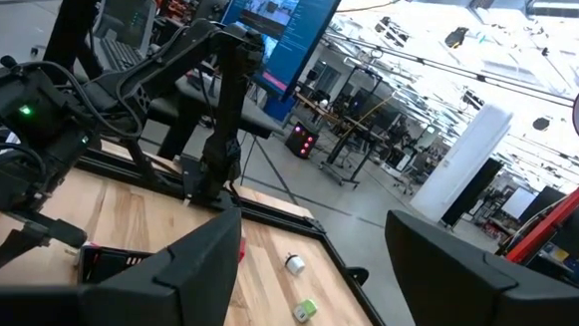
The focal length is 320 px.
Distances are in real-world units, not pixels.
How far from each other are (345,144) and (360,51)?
1617mm

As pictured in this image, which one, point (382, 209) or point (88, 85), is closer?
point (88, 85)

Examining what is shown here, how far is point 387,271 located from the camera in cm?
356.8

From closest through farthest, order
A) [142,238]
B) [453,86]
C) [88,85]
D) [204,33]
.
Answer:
1. [88,85]
2. [204,33]
3. [142,238]
4. [453,86]

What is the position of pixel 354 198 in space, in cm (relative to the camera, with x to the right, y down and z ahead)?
(105.5, 58.8, 530.6)

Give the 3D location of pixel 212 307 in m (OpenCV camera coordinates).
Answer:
(-0.019, 0.035, 0.078)

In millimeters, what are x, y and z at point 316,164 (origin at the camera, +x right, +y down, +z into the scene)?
(492, 40, 5991)

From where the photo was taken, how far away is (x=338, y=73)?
18.689 feet

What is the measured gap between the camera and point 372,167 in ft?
19.128

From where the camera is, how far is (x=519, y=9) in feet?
10.691

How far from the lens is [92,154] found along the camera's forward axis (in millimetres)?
666

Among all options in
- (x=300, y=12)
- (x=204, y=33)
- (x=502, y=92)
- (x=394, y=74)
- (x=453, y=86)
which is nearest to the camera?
(x=204, y=33)

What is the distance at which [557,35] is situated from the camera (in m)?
3.448

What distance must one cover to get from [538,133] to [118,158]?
5164mm

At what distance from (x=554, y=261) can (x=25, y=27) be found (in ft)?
19.738

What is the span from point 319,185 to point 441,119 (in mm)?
2203

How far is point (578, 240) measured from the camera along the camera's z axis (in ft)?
10.071

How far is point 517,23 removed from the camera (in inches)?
140.13

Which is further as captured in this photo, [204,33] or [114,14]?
[114,14]

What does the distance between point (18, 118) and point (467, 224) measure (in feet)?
17.776

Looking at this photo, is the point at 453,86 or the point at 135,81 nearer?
the point at 135,81

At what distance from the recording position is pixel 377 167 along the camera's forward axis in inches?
227.17

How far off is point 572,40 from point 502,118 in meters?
1.178
